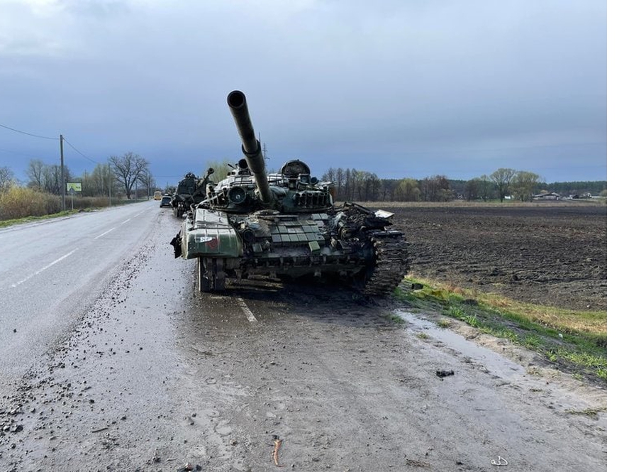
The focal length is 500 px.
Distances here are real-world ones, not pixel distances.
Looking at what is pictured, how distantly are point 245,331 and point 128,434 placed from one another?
264 centimetres

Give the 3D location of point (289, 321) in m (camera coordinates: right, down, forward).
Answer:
(-0.33, 1.13, 6.61)

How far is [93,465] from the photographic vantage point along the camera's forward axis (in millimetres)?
3086

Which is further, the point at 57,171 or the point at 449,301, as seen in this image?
the point at 57,171

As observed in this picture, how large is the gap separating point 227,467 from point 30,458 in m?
1.30

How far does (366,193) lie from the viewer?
77.9 meters

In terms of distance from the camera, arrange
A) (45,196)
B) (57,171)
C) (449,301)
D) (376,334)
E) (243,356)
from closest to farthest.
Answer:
1. (243,356)
2. (376,334)
3. (449,301)
4. (45,196)
5. (57,171)

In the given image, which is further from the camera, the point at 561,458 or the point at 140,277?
the point at 140,277

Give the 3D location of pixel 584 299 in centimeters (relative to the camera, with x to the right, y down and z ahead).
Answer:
(553, 129, 1042)

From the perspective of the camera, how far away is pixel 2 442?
3355 millimetres

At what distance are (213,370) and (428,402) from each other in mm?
2003

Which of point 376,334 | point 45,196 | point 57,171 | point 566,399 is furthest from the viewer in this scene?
point 57,171

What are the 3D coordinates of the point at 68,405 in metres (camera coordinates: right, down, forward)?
(-1.99, 1.37, 3.92)

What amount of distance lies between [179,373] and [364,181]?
74857mm

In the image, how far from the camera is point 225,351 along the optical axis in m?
5.28

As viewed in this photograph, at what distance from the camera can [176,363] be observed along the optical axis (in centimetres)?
490

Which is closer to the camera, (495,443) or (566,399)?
(495,443)

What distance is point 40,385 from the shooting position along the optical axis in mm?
4353

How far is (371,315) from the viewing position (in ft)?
23.2

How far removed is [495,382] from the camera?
15.3 ft

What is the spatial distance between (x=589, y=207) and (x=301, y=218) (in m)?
60.7

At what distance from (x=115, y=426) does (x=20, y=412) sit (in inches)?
34.3

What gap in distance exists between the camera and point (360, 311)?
24.0 feet
